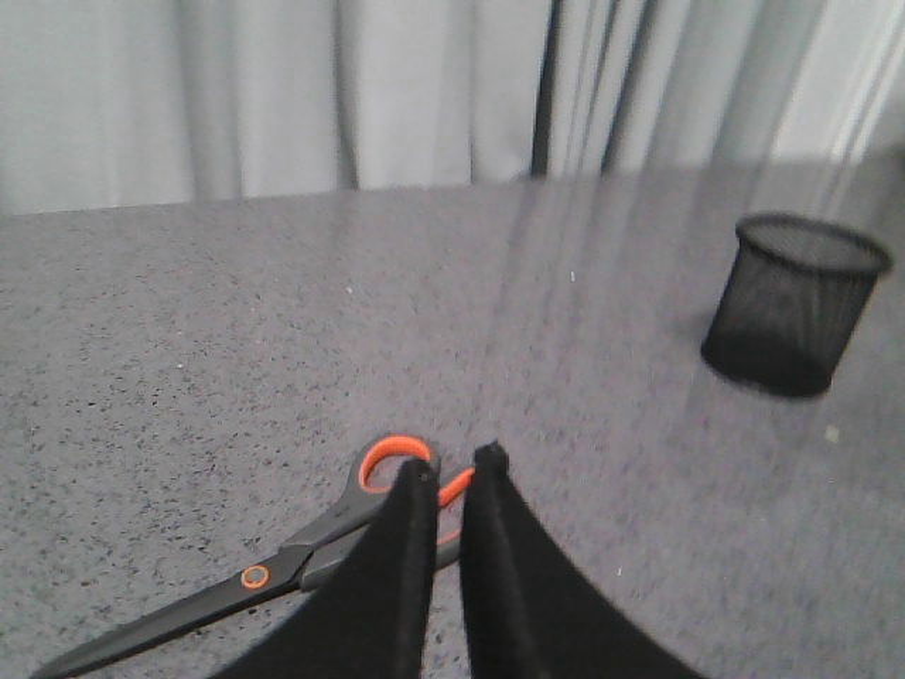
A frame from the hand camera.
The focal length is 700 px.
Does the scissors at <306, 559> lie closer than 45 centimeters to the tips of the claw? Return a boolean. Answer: True
